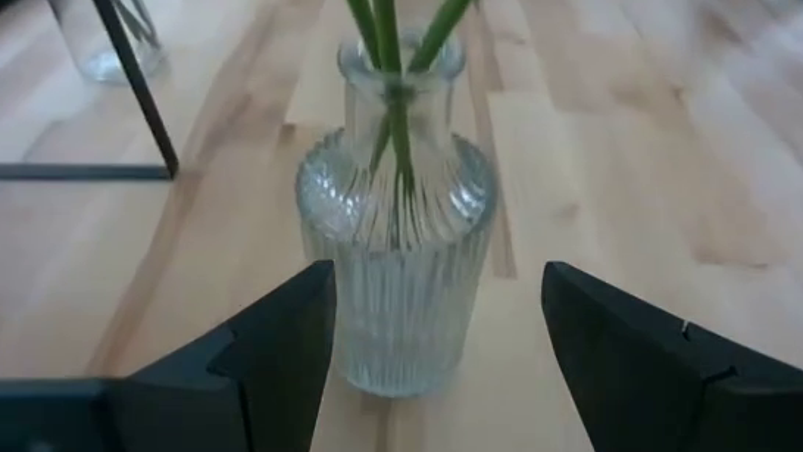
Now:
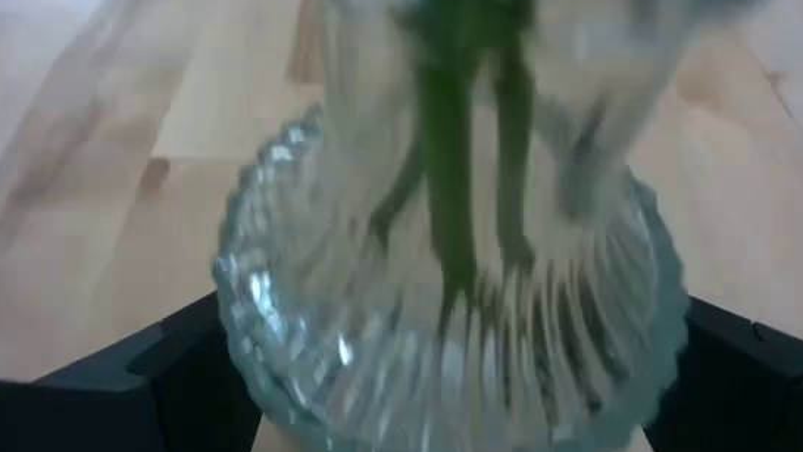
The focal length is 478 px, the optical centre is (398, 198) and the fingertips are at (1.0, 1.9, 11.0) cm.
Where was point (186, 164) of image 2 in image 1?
[304, 126]
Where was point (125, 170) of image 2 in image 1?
[269, 129]
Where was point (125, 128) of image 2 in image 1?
[265, 109]
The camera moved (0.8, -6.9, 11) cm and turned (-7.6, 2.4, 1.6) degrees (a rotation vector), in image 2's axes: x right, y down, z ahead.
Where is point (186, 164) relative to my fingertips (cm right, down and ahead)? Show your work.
Match in image 1: (304, 126)
Lens distortion: small
Corrected for the turn = (304, 126) rotated by (7.6, -2.4, -1.6) degrees = (277, 62)
Parallax in y = 62 - 164 = -102 px
Pixels from centre = 62 - 198 = -136 px
Depth = (focal length × move down - pixels from centre × move ahead) / parallax = (478 × (-6.9) - (-136) × 11) / (-102) = (-3298.2 - (-1496)) / (-102) = -1802.2 / (-102) = 17.7 cm
Right of the camera = (x - centre x) × depth / focal length = (186 - 398) × 17.7 / 478 = -7.9 cm
Down from the camera = (y - centre y) × depth / focal length = (164 - 198) × 17.7 / 478 = -1.3 cm
From the fingertips = (right, down, depth) - fingertips = (-7.9, -1.3, 17.7) - (1.0, 1.9, 11.0) = (-8.9, -3.2, 6.7) cm
Between the fingers? no
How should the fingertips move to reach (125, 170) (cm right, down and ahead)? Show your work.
Match in image 1: (269, 129)
Lens distortion: small
Corrected for the turn = (269, 129) rotated by (7.6, -2.4, -1.6) degrees = (240, 65)
Parallax in x = 240 - 125 = 115 px
Pixels from centre = 240 - 398 = -158 px
Depth = (focal length × move right - pixels from centre × move ahead) / parallax = (478 × 0.8 - (-158) × 11) / 115 = (382.4 - (-1738)) / 115 = 2120.4 / 115 = 18.4 cm
Right of the camera = (x - centre x) × depth / focal length = (125 - 398) × 18.4 / 478 = -10.5 cm
Down from the camera = (y - centre y) × depth / focal length = (170 - 198) × 18.4 / 478 = -1.1 cm
From the fingertips = (right, down, depth) - fingertips = (-10.5, -1.1, 18.4) - (1.0, 1.9, 11.0) = (-11.5, -3.0, 7.4) cm
Between the fingers? no
